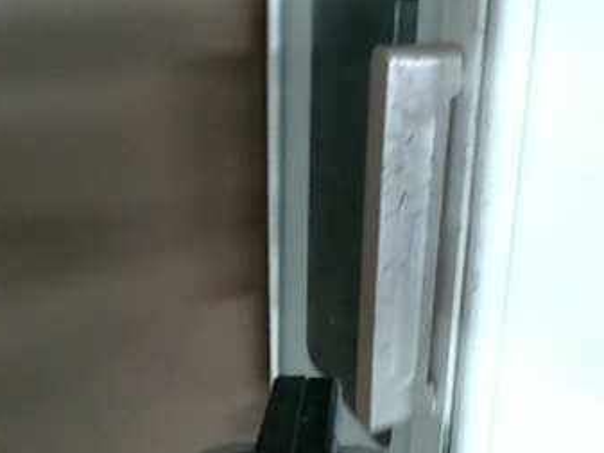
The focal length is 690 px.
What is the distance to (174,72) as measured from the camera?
36.5 cm

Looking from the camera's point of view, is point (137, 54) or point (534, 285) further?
point (137, 54)

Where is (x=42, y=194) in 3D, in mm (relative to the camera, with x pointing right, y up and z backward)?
(-130, 17, -359)

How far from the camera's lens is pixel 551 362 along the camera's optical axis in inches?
9.89

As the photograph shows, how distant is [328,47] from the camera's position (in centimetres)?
29.5

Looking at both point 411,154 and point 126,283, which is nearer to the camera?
point 411,154

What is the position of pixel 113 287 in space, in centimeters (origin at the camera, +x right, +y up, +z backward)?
(-10.3, -3.3, -39.4)

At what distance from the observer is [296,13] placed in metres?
0.321

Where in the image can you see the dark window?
[348, 6]

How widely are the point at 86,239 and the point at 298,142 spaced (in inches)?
4.99

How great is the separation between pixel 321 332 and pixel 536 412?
0.119 meters

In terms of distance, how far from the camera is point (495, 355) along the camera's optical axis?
0.781ft

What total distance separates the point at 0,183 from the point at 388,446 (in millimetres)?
223

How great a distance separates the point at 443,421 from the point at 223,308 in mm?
206

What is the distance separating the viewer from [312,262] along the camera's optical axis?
34.8cm

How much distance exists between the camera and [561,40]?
7.93 inches

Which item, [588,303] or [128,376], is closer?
[588,303]

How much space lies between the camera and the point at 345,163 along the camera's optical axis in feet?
0.960
